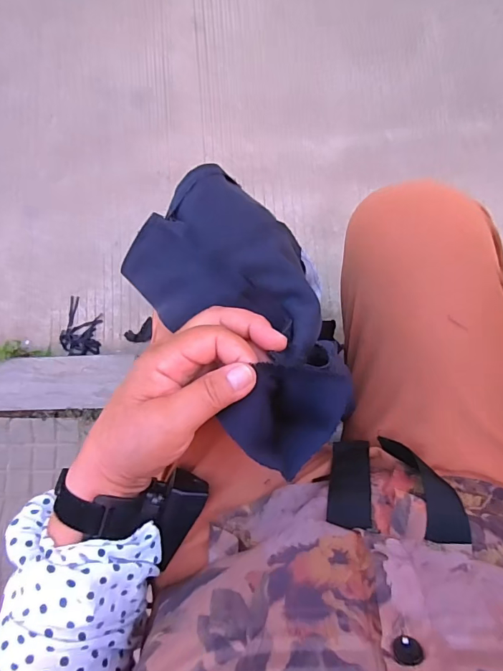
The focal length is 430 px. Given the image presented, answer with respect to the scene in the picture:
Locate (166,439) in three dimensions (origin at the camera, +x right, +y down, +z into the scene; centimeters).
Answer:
(-5.1, 6.3, 25.9)

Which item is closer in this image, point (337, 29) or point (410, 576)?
point (410, 576)

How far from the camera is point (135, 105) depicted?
3.356ft

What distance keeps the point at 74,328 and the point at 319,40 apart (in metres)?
0.877

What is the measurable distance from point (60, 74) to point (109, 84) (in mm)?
139

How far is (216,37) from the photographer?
3.383 ft

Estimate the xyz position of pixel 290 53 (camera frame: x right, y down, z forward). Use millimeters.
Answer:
(91, -661, 1001)

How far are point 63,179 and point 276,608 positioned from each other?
3.489 feet

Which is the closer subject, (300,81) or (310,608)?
(310,608)

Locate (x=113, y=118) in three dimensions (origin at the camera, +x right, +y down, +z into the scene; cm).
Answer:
(-33.1, -52.0, 102.5)

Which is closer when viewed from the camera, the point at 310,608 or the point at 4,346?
the point at 310,608

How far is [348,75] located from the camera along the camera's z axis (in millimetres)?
958

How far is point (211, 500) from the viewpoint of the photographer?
1.140ft

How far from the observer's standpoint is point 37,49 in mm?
1084

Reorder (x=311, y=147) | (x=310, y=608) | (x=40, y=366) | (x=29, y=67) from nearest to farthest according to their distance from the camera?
(x=310, y=608) < (x=40, y=366) < (x=311, y=147) < (x=29, y=67)

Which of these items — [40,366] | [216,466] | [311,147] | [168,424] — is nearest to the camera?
[168,424]

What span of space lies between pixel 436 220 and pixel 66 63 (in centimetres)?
112.0

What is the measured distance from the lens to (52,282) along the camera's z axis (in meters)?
0.989

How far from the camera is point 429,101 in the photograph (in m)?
0.961

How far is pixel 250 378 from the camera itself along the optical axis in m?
0.269

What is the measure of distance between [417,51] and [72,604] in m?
1.174

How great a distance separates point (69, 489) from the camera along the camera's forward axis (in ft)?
0.914

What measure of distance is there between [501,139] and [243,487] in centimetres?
99.6
